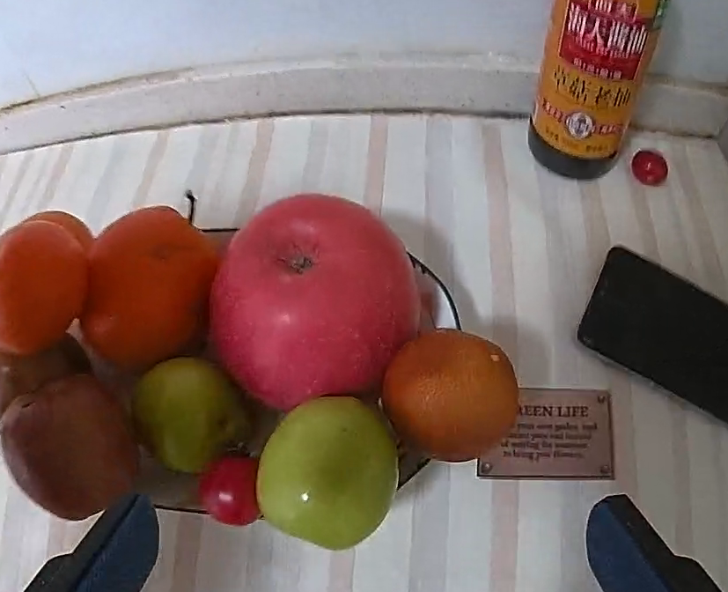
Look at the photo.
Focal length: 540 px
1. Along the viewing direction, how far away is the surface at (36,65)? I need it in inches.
13.6
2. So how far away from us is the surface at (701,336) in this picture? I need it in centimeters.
27.3
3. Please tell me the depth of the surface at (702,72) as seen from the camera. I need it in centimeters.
32.0
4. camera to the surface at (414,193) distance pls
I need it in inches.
13.5
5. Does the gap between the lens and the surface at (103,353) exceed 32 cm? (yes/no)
No.
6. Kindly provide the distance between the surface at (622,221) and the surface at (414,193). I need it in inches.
5.4
